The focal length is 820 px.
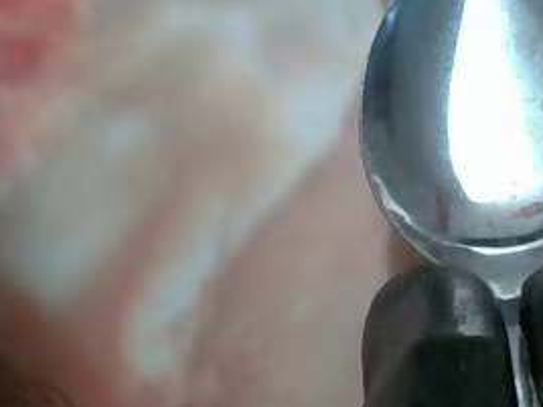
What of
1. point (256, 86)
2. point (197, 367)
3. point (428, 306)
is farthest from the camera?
point (256, 86)

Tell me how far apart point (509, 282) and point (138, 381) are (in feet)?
0.219

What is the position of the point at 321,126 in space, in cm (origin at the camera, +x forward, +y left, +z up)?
(16.1, -1.0, 1.5)

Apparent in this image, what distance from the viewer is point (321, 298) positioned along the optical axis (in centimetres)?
14.1

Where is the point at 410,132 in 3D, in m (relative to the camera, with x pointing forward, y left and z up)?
(0.124, -0.021, 0.011)

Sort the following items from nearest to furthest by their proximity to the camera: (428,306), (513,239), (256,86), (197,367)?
(428,306)
(513,239)
(197,367)
(256,86)

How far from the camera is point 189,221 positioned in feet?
0.514

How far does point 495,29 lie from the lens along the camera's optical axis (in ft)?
0.400

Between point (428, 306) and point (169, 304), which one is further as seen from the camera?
point (169, 304)

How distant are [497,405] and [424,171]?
0.202ft

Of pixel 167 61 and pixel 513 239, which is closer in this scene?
pixel 513 239

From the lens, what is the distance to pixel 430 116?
123 mm

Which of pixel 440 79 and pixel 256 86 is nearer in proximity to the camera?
pixel 440 79

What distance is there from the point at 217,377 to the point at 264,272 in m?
0.021

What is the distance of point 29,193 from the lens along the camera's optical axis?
0.168 m

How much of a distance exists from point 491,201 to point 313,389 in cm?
4.4

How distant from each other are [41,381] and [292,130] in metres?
0.066

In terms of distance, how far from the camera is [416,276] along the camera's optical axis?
0.094 metres

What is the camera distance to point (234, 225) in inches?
6.05

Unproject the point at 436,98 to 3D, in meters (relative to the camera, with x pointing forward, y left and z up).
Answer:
(0.123, -0.025, 0.016)

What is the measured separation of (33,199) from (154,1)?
0.177 feet

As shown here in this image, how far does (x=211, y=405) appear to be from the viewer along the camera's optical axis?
13.6 centimetres

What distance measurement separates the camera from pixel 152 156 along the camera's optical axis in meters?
0.167
